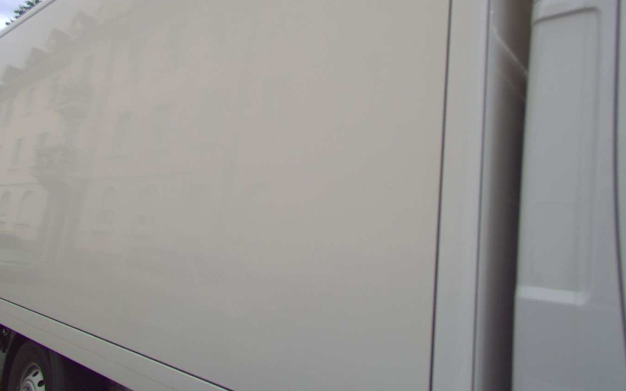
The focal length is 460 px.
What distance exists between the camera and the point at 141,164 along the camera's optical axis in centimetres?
215

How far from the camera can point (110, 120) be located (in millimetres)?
2284

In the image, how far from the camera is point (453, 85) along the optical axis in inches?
49.1

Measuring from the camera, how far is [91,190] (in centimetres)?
232

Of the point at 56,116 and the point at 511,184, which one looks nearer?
the point at 511,184

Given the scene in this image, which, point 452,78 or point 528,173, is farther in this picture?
point 452,78

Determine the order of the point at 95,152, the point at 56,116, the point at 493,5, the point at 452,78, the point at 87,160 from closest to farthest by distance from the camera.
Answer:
the point at 493,5 → the point at 452,78 → the point at 87,160 → the point at 95,152 → the point at 56,116

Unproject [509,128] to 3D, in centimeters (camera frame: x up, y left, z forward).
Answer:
(16, -48, 117)

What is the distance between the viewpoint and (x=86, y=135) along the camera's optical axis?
2254 mm

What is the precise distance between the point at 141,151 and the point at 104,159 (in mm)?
206

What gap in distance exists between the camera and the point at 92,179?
1.98 meters

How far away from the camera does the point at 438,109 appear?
1295 mm

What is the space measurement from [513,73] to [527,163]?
0.20 metres

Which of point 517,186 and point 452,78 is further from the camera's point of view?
point 452,78

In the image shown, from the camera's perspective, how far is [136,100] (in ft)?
7.25

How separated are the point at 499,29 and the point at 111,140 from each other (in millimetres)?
1918

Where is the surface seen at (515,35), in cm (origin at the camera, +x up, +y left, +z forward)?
(37, -47, 112)

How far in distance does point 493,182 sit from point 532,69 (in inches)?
10.3

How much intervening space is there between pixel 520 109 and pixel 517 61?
0.34 feet

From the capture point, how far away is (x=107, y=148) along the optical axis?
7.74 feet

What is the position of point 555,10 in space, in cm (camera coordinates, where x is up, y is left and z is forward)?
(40, -54, 107)

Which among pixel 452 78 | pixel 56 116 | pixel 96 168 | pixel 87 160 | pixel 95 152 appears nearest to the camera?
pixel 452 78

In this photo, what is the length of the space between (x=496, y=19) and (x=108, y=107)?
1.86 m
